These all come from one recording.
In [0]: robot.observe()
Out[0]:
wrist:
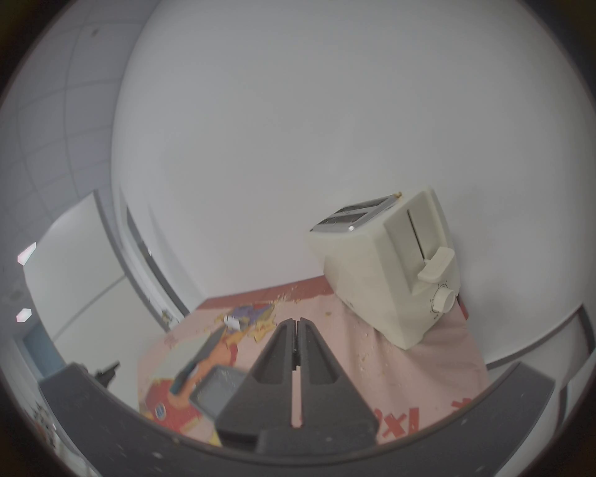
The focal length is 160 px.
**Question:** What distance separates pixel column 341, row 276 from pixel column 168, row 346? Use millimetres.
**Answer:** 786

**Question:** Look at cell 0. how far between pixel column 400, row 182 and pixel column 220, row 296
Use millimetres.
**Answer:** 946

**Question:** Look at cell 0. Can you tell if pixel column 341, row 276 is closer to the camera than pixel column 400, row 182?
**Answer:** yes

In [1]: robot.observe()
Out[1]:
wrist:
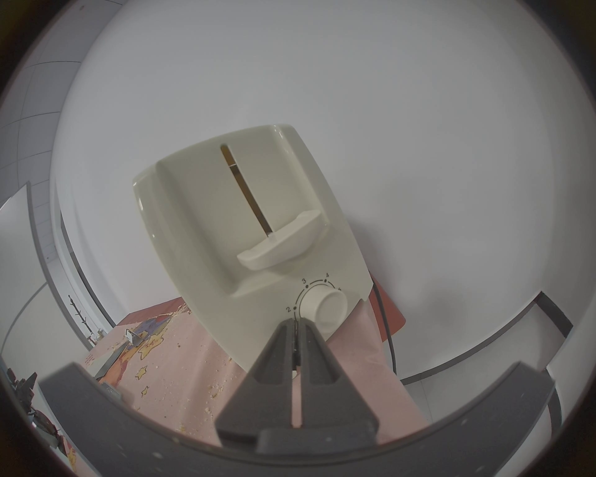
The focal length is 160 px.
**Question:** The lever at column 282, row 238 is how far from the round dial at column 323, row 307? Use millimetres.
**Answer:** 47

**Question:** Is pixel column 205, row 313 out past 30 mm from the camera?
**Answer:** yes

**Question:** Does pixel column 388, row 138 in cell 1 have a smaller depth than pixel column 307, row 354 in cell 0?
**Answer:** no

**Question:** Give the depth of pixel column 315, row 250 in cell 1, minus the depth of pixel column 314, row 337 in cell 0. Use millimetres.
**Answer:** 31

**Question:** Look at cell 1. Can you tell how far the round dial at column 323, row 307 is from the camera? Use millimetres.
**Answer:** 89

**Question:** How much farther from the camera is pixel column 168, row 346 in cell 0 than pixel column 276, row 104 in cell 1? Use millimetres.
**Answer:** 273

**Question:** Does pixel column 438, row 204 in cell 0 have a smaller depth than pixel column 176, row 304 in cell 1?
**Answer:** yes

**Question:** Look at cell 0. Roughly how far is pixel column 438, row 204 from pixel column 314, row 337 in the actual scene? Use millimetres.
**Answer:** 187

